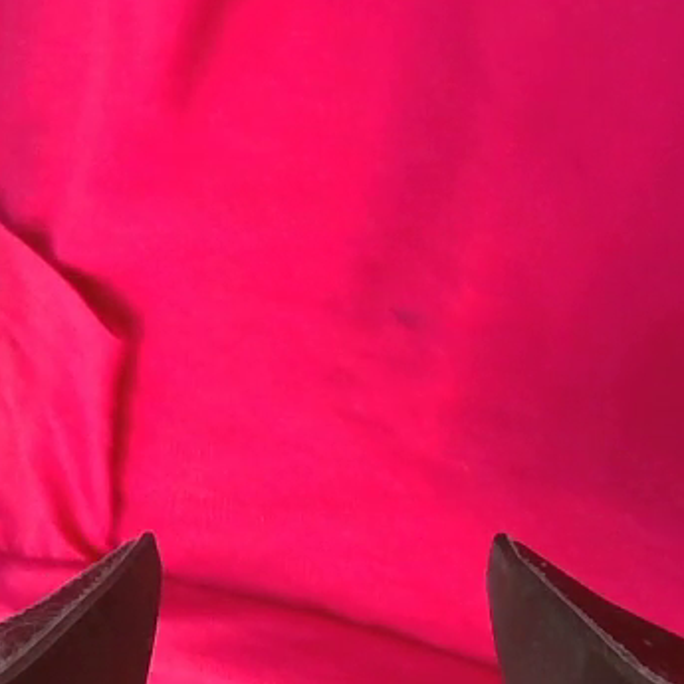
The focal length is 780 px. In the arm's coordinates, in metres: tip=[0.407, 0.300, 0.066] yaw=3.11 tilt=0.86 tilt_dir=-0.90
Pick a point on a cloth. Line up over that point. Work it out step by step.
Cloth: at (324, 280)
Spot straight below the gripper: (444, 497)
Gap right in the picture ≈ -0.034 m
Gap up in the picture ≈ 0.051 m
Picture right, in the arm's axes = (cos(yaw), sin(yaw)) = (cos(3.11), sin(3.11)) = (-1.000, 0.032)
Picture up, in the arm's axes = (-sin(yaw), cos(yaw)) = (-0.032, -1.000)
Move = gap right · picture right + gap up · picture up = -0.034 · (-1.000, 0.032) + 0.051 · (-0.032, -1.000) = (0.032, -0.052) m
Goal = tip + move = (0.407, 0.300) + (0.032, -0.052) = (0.439, 0.248) m
Length of the move = √(0.032² + (-0.052)²) = 0.061 m
Lined up before moving (within 0.02 m)? 0.061 ≥ 0.02, so no
